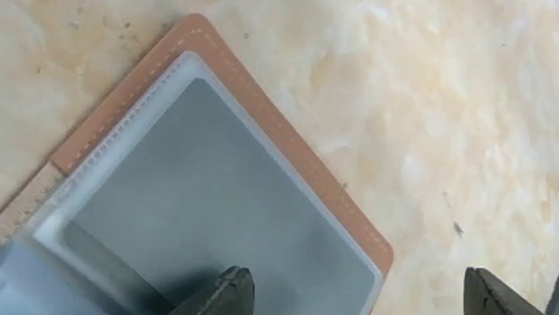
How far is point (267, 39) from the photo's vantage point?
192 millimetres

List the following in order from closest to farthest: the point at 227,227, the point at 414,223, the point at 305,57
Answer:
1. the point at 227,227
2. the point at 305,57
3. the point at 414,223

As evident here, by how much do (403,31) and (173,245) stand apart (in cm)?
15.2

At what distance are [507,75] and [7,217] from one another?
0.268 m

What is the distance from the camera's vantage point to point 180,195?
0.144 metres

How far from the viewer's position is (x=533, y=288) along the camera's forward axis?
294 millimetres

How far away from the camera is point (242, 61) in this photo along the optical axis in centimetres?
18.2

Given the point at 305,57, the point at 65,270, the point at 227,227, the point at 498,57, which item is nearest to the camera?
the point at 65,270

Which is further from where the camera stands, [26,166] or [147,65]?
[147,65]

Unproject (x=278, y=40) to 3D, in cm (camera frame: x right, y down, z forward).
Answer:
(0.0, -3.7, 19.5)

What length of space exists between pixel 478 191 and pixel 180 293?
6.88 inches

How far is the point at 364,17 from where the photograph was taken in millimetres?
232

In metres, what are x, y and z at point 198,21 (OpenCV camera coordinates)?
(-0.022, -0.037, 0.172)

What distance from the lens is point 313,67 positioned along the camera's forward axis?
20.5 cm

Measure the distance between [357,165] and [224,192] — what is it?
0.235 ft

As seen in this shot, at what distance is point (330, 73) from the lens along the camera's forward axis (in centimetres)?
21.0

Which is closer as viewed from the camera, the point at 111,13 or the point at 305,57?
the point at 111,13

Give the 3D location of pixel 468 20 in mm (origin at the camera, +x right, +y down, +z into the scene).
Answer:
(95, -69, 296)

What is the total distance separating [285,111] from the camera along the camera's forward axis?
191 mm

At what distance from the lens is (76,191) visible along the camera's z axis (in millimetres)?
133

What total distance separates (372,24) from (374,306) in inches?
4.26

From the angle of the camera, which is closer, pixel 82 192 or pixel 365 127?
pixel 82 192

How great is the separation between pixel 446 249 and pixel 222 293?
0.473 ft
